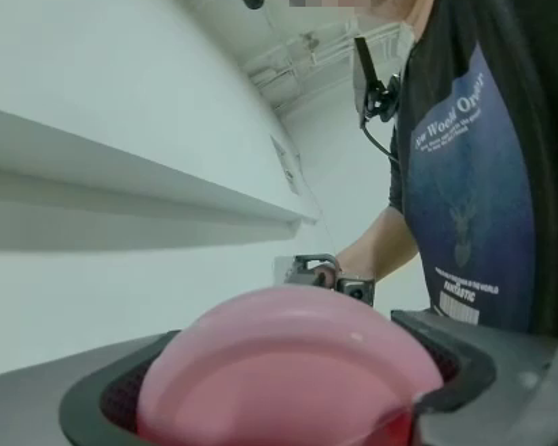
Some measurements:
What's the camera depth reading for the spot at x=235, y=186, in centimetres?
85.3
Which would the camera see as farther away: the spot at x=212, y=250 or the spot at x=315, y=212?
spot at x=315, y=212
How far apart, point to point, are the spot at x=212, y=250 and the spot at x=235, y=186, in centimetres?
28.3
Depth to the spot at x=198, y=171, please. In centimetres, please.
64.7
